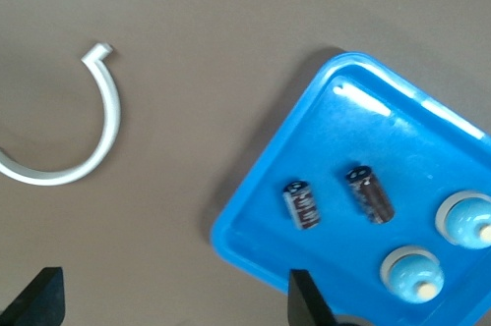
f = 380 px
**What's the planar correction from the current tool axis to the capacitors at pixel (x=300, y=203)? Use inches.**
Move the gripper 4.6 inches to the right and 0.8 inches down.

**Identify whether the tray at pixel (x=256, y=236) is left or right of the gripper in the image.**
Right, judging by the image.

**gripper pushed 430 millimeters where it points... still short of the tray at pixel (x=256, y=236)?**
no

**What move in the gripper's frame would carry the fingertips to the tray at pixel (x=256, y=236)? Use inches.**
In the end effector's own frame, reaching the tray at pixel (x=256, y=236) takes a move of 3.0 inches to the right, 2.8 inches down and 11.1 inches forward.

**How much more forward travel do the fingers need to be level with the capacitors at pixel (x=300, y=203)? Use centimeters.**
The capacitors at pixel (x=300, y=203): 24.3 centimeters.

